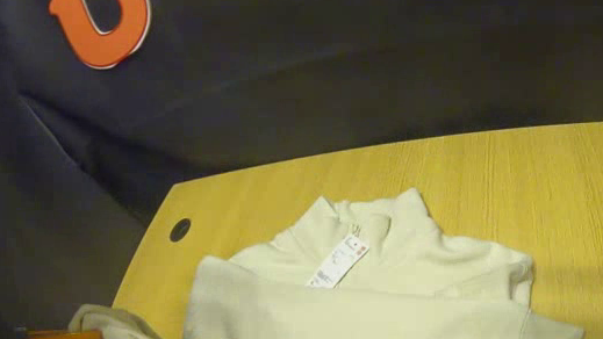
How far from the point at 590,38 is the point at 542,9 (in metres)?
0.07

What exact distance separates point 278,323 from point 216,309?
0.11 meters

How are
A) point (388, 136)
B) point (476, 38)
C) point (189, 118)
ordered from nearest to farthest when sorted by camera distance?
point (476, 38)
point (388, 136)
point (189, 118)

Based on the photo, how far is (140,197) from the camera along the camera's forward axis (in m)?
0.87

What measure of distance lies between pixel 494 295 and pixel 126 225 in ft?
3.10

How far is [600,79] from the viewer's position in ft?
1.01

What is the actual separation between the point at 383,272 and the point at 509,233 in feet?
0.48

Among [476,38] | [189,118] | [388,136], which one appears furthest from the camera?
[189,118]

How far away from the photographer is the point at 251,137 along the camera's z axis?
588 mm

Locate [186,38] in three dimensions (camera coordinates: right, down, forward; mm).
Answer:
(-175, -204, 475)

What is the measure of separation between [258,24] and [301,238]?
31.5 centimetres

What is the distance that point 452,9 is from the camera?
32.9cm

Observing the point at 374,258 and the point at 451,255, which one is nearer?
the point at 451,255

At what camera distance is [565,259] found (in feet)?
0.93

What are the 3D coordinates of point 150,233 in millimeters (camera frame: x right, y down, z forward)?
(-351, 140, 784)

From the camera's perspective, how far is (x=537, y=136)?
0.43 meters

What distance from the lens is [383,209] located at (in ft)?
1.50

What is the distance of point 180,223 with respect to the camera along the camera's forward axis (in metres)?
0.73

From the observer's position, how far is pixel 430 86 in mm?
413

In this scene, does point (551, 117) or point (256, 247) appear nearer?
point (551, 117)

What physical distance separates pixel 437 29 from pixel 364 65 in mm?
100

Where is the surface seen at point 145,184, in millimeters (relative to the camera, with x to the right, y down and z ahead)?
(-367, 20, 811)

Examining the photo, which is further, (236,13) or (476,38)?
(236,13)
